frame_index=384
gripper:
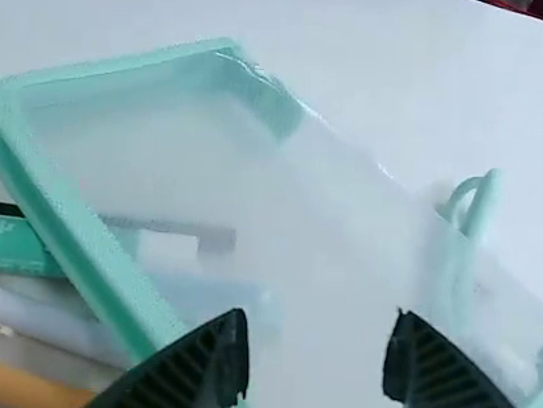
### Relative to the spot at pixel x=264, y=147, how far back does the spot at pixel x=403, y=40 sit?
Roughly 3.5 inches.

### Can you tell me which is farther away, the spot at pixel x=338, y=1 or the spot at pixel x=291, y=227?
The spot at pixel x=338, y=1, by depth.

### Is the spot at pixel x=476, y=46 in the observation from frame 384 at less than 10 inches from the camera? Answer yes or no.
No

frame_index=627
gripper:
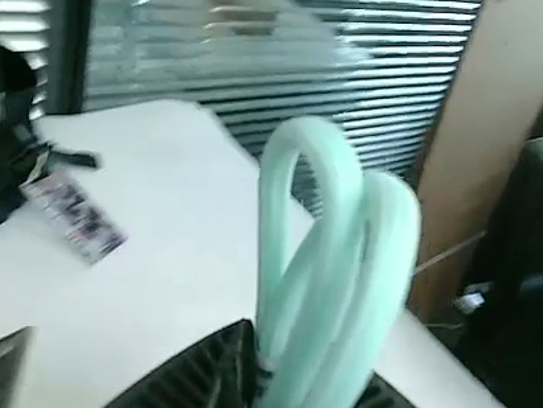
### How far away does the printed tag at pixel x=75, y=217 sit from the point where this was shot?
Close to 23.1 inches.

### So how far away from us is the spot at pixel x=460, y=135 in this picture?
Estimated at 45.4 inches.

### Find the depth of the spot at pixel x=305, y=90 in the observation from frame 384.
I'd estimate 12.2 inches.

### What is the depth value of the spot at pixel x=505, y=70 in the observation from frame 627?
That's 44.5 inches.

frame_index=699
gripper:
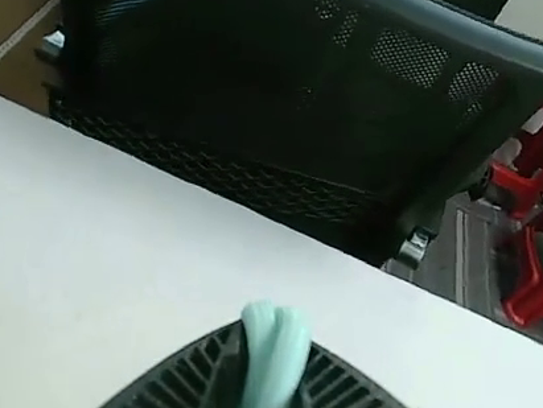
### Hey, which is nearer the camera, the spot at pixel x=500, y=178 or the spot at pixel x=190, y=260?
Should be the spot at pixel x=190, y=260.

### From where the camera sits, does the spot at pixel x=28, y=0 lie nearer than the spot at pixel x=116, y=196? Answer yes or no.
No

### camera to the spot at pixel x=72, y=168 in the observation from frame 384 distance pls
It's roughly 9.5 inches from the lens.

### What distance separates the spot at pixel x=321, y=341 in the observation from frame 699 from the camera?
Around 16.2 inches.

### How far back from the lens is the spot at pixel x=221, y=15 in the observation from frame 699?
Looks like 17.8 inches.

